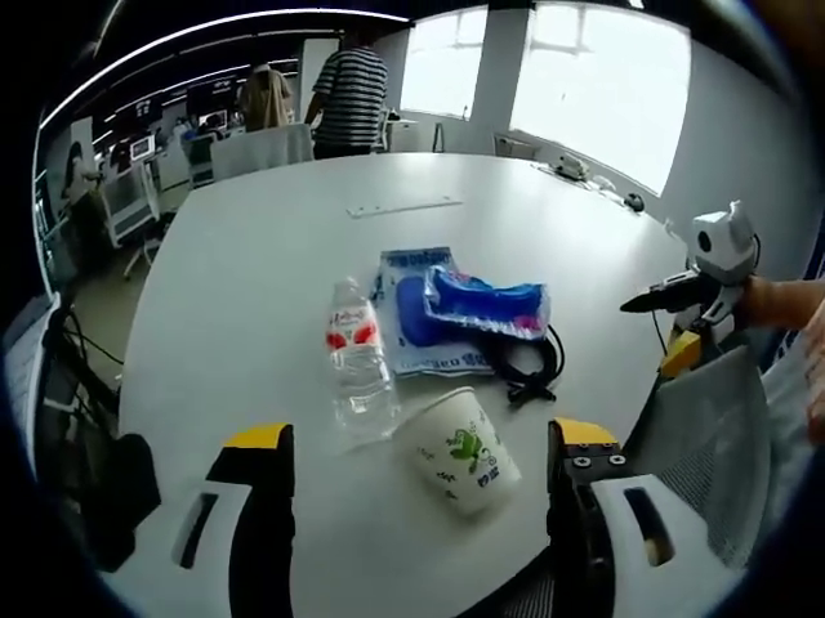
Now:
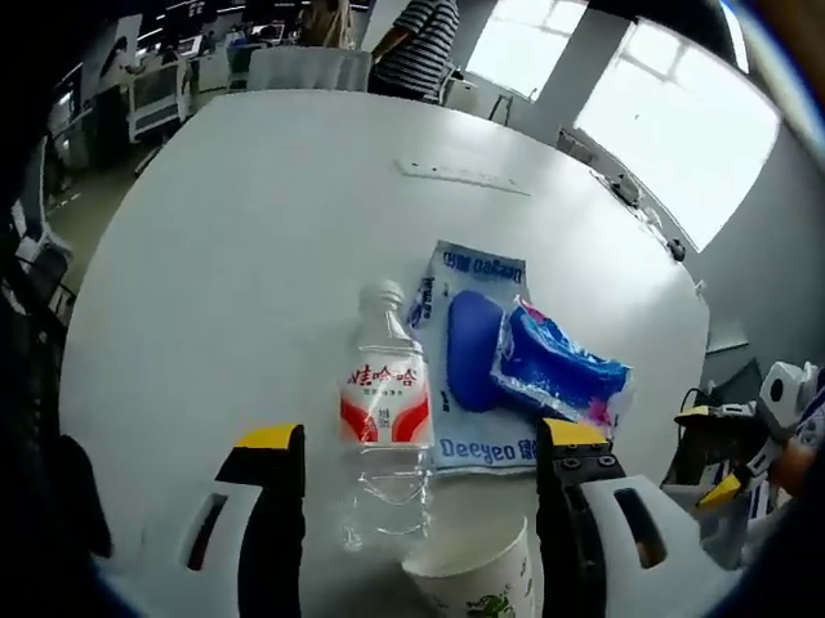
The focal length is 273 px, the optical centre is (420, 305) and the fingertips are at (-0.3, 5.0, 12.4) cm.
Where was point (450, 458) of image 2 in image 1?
[407, 369]
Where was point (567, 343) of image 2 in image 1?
[491, 287]
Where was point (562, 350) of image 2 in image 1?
[480, 288]
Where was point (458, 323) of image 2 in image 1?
[404, 297]
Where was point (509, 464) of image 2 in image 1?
[455, 368]
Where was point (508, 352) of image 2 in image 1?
[435, 299]
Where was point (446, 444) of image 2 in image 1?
[404, 364]
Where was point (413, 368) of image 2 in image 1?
[363, 310]
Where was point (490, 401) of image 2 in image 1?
[435, 335]
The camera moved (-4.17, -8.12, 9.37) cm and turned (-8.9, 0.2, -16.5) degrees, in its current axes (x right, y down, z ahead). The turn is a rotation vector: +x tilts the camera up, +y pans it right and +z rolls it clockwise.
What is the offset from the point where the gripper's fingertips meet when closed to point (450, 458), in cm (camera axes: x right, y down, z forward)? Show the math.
Same point in image 1: (407, 369)
Lens distortion: too large to triangulate
Depth by eye ≈ 15.0 cm
Right of the camera ≈ 1.9 cm
Down from the camera ≈ 9.6 cm
Offset = (right, down, depth) - fingertips = (1.9, 9.6, 15.0) - (-0.3, 5.0, 12.4) = (2.2, 4.6, 2.6) cm
Is that point where the fingertips would close? no
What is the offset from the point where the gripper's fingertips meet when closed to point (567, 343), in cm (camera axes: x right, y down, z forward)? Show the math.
Same point in image 1: (491, 287)
Lens distortion: too large to triangulate
Depth by eye ≈ 22.4 cm
Right of the camera ≈ 13.6 cm
Down from the camera ≈ 3.5 cm
Offset = (right, down, depth) - fingertips = (13.6, 3.5, 22.4) - (-0.3, 5.0, 12.4) = (13.9, -1.5, 10.0) cm
Is that point where the fingertips would close? no
